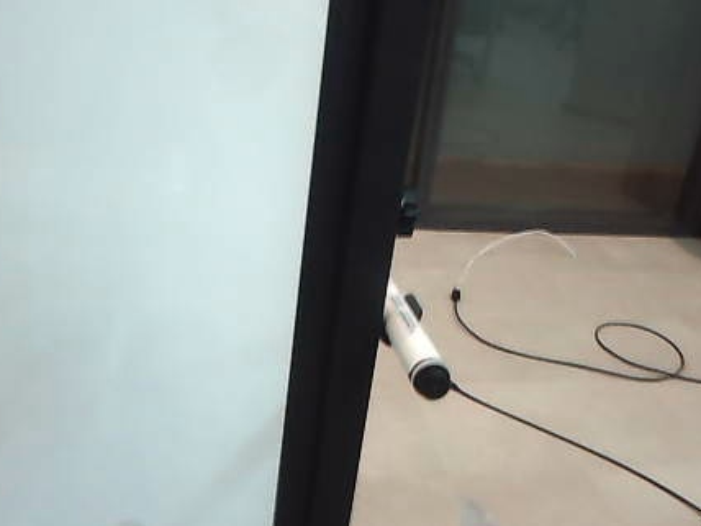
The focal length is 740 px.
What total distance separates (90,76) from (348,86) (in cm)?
9.2

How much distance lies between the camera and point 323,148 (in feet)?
0.96

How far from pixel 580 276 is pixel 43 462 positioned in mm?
2367

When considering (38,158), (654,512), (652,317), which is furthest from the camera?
(652,317)

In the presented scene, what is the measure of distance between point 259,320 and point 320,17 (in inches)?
5.12

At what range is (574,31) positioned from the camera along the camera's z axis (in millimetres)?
2452

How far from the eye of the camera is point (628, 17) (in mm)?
2466

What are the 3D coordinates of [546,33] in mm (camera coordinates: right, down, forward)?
(644, -755, 2430)

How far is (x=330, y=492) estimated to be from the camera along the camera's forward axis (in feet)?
1.20

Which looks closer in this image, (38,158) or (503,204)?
(38,158)

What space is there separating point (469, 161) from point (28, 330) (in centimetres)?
237.8

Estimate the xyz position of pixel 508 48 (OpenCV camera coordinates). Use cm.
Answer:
(51.9, -70.4, 242.5)

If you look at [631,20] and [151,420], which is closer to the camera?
[151,420]

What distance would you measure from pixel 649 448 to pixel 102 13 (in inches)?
66.58

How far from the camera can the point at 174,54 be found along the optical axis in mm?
270

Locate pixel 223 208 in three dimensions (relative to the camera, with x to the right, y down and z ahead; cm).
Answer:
(-5.1, -2.2, 30.0)

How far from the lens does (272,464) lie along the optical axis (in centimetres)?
36.4

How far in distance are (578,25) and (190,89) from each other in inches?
95.42

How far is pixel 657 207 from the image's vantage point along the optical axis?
9.420 feet

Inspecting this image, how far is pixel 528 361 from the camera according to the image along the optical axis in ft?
6.41

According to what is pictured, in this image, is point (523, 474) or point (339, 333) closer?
point (339, 333)

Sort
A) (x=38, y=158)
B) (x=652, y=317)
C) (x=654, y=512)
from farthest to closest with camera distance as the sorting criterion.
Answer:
(x=652, y=317) > (x=654, y=512) > (x=38, y=158)

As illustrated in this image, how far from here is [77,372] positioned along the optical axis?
318 millimetres
